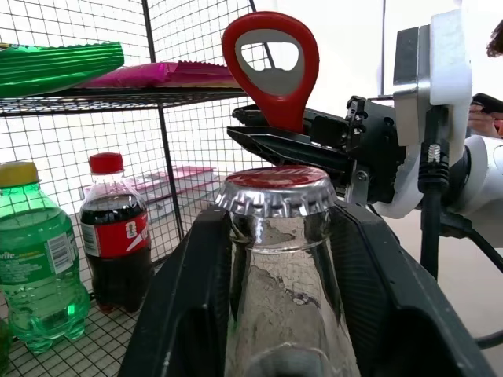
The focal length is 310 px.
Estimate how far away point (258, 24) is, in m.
0.122
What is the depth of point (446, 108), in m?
0.112
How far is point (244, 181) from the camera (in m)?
0.083
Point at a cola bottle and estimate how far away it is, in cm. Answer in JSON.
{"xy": [114, 216], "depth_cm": 30.0}
